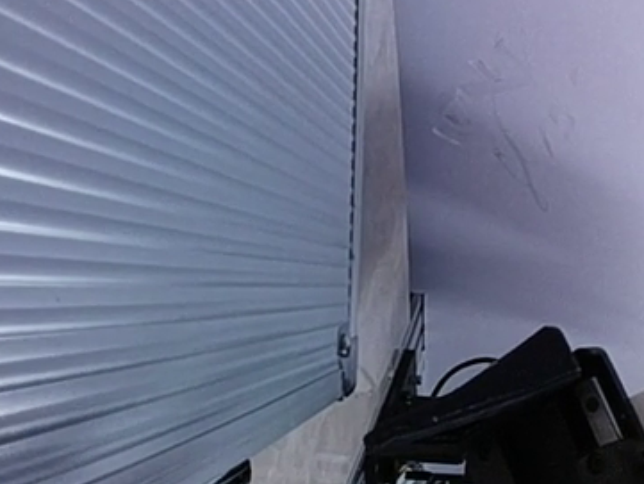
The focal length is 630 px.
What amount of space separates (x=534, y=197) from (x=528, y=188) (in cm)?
1.2

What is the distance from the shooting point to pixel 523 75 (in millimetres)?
641

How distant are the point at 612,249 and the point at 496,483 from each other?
20.78 inches

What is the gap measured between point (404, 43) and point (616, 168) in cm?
27.2

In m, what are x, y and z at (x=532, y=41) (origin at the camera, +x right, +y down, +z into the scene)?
(0.224, -0.213, 0.625)

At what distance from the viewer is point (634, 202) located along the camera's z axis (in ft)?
2.140

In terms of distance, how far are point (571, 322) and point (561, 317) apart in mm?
15

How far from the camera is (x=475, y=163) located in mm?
687

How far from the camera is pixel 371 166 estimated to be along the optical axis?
0.492 m

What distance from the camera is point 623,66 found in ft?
1.977

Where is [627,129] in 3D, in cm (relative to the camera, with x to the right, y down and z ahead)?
(33.3, -12.3, 62.7)

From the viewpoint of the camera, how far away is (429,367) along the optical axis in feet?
2.575

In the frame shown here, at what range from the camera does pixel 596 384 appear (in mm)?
220

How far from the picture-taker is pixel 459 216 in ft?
2.340

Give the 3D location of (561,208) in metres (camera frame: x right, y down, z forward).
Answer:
(0.271, -0.039, 0.680)

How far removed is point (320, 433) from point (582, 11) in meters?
0.506

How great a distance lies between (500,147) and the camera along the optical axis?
2.216 feet
